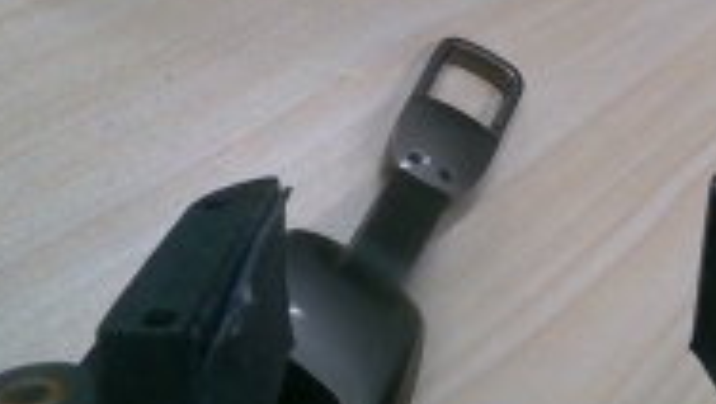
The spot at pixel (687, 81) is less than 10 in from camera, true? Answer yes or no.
yes
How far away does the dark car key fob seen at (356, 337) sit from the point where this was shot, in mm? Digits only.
130
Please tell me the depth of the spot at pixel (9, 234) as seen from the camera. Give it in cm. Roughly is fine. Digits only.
14
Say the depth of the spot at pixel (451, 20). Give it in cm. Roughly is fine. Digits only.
19
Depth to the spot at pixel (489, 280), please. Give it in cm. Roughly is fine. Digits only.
16
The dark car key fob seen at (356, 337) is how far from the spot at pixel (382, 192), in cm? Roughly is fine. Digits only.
3
